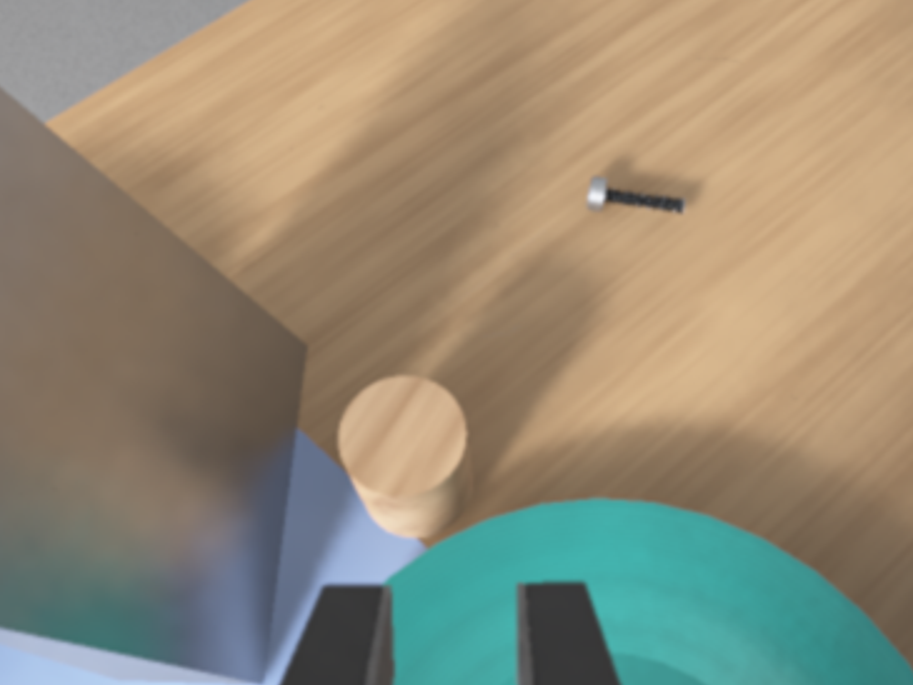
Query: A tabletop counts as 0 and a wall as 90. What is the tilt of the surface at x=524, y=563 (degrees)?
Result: 27 deg
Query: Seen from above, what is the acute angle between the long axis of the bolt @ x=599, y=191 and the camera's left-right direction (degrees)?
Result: 12 deg
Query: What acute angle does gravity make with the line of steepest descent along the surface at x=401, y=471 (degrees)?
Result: 90 deg
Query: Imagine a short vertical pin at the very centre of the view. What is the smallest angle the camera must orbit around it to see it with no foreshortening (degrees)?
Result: 64 deg
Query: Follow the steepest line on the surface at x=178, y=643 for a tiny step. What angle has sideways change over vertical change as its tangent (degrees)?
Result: 18 deg
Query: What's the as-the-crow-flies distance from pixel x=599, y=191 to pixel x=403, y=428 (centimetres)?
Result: 11.4cm
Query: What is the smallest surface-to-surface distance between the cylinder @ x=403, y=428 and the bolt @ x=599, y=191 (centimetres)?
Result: 9.1cm
